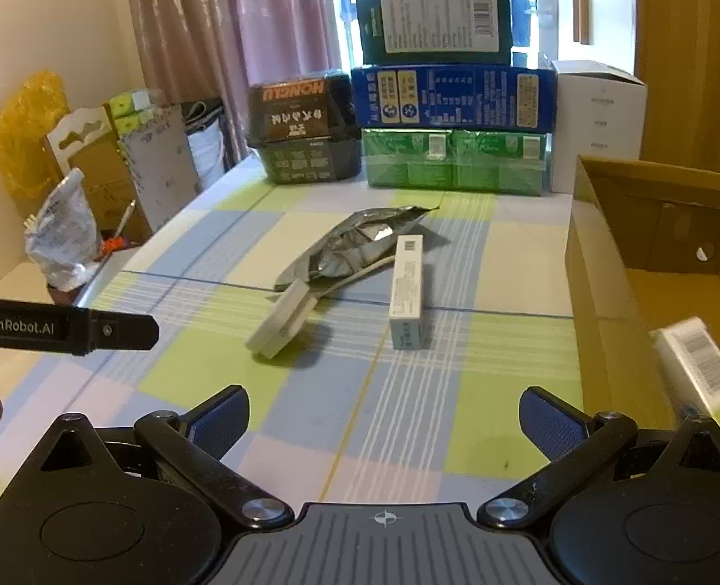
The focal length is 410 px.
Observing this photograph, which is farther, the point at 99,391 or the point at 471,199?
the point at 471,199

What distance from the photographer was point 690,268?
1.216 feet

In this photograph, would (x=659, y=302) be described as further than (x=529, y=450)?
Yes

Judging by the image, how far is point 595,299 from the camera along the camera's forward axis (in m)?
0.28

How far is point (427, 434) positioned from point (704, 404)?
0.20 meters

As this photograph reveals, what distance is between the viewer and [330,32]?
1.38 metres

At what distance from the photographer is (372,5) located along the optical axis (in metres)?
0.46

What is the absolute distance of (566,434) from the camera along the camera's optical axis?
0.311 ft

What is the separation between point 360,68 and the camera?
52.6 centimetres

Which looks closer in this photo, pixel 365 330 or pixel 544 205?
pixel 365 330

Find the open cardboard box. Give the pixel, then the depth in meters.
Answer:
[664,289], 0.365 meters

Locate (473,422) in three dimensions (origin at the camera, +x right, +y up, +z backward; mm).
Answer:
(85, -99, -297)

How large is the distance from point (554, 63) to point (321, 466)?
2.044 feet

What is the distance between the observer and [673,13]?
43.9 centimetres

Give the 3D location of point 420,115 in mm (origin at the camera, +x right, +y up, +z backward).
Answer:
(82, 247, -542)

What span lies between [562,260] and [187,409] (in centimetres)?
42.0

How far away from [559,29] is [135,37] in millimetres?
1887

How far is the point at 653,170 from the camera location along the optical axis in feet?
1.07
